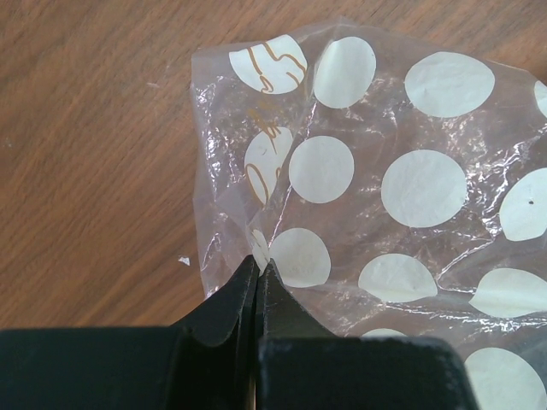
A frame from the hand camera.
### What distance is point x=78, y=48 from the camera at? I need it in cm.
16.6 cm.

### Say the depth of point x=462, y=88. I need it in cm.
16.0 cm.

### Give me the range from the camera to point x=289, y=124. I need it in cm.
17.0 cm.

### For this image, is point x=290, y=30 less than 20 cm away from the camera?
Yes.

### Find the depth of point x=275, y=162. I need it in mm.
176 mm.

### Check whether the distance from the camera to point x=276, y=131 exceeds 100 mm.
Yes.

